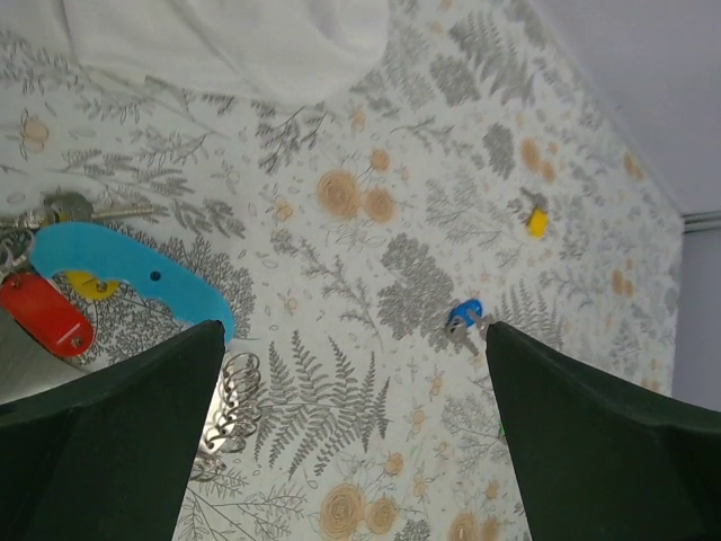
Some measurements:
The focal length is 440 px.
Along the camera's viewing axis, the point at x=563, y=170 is 55.9 centimeters out.
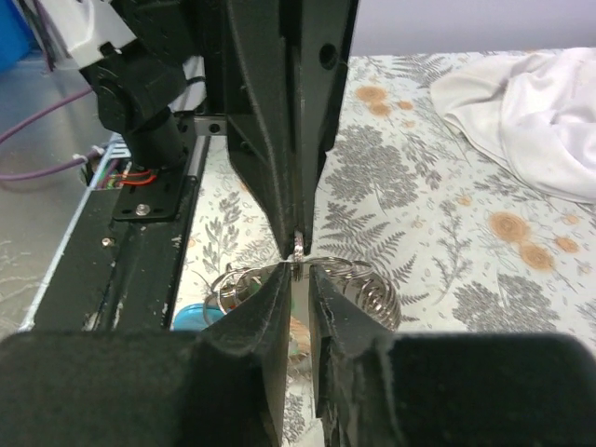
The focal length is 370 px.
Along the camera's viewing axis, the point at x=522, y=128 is 42.7 centimeters out.
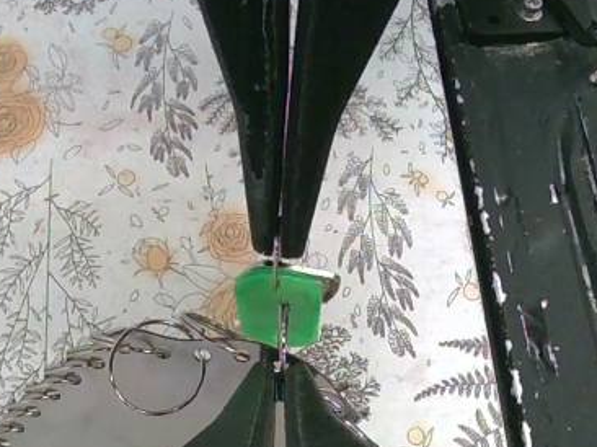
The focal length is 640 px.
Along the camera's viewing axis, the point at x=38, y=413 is 16.2 centimeters out.
